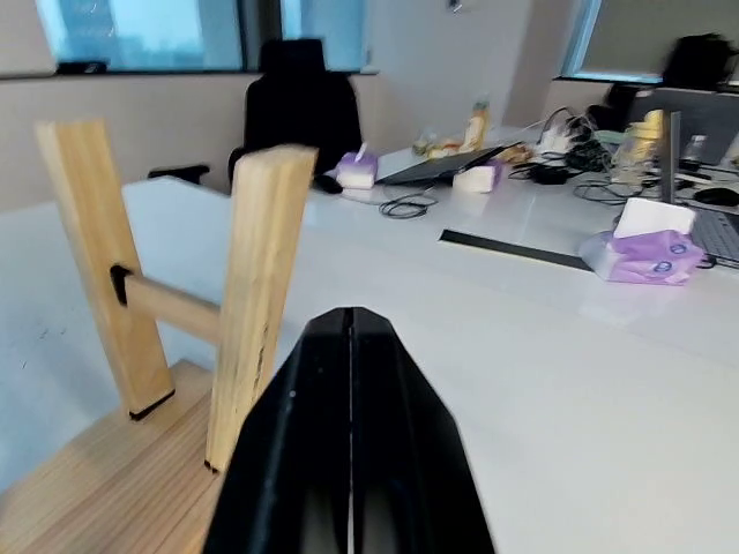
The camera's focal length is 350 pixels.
Is the black office chair located at (303, 105) less than 30 in away from where the picture was taken? Answer: Nope
Is the point at (458, 443) less than 5.7 in away from where the picture was taken? Answer: Yep
Is the point at (425, 388) less than 2 in away from where the picture was taken? Answer: Nope
Is the point at (688, 374) less than 30 in away from where the picture was taken? Answer: Yep
Is the point at (110, 278) less than 3.7 in away from where the picture was taken? Answer: Nope
Is the point at (60, 87) less than 78 in away from where the picture was taken? Answer: Yep
Of the point at (581, 522) and the point at (700, 321), which is a longer way from the camera? Answer: The point at (700, 321)
What is the true 3D distance from the black office chair located at (303, 105) to the point at (688, 374)? Answer: 57.3 in
